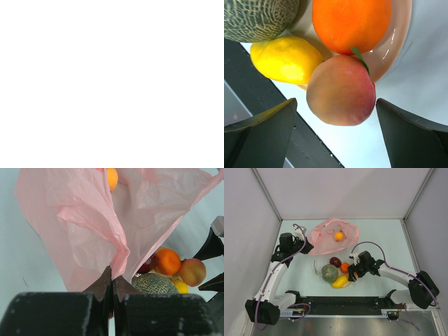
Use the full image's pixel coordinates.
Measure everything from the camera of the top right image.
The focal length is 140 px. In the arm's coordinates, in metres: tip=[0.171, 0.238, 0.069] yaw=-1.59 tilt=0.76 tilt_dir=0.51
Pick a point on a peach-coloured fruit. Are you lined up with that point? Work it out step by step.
Peach-coloured fruit: at (341, 91)
Spot straight below the gripper: (336, 100)
Offset right in the image ≈ 0.018 m
Offset up in the image ≈ 0.020 m
Image right, in the arm's axes = (cos(yaw), sin(yaw)) = (cos(-1.59), sin(-1.59)) = (-0.019, -1.000)
Image up, in the arm's axes = (-sin(yaw), cos(yaw)) = (1.000, -0.019)
Move = offset right × image right + offset up × image up = 0.018 × (-0.019, -1.000) + 0.020 × (1.000, -0.019) = (0.020, -0.018) m
Target = tip + move = (0.171, 0.238) + (0.020, -0.018) = (0.191, 0.220) m
Length of the move = √(0.020² + (-0.018)²) = 0.027 m
Lined up (within 0.02 m)? 0.027 ≥ 0.02, so no
